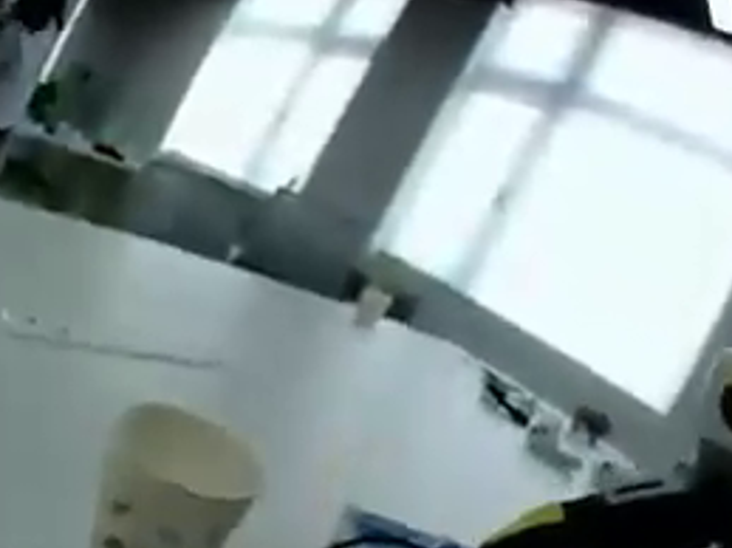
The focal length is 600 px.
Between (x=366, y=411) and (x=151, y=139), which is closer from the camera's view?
(x=366, y=411)

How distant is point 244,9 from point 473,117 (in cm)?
231.4

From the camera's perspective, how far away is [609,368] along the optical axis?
2.357m

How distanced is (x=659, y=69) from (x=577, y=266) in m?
1.107

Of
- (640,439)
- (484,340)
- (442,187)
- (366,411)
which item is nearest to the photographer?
(366,411)

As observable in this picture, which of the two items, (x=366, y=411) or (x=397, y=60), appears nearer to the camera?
(x=366, y=411)

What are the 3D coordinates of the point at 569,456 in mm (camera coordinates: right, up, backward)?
(394, -333, -1064)

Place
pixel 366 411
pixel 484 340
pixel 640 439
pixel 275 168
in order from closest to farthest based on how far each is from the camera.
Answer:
pixel 366 411
pixel 640 439
pixel 484 340
pixel 275 168

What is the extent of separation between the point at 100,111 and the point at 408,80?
121.91 inches

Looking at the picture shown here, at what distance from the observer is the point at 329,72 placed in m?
3.627

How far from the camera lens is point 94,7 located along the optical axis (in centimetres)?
526.6

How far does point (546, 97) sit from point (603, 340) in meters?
1.245

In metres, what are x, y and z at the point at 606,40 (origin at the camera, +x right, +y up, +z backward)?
(1.208, 1.241, -2.745)

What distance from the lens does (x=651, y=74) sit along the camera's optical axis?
258.2cm

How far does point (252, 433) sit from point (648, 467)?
7.132 feet

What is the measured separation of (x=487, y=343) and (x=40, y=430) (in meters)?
2.469

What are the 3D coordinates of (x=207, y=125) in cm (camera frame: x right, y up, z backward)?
(-109.2, 109.0, -410.1)

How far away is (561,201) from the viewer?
8.751 ft

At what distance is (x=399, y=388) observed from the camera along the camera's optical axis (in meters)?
0.981

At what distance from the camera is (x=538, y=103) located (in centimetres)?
285.4

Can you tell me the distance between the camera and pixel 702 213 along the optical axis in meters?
2.313

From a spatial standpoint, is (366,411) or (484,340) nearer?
(366,411)

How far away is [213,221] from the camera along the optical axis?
7.994ft
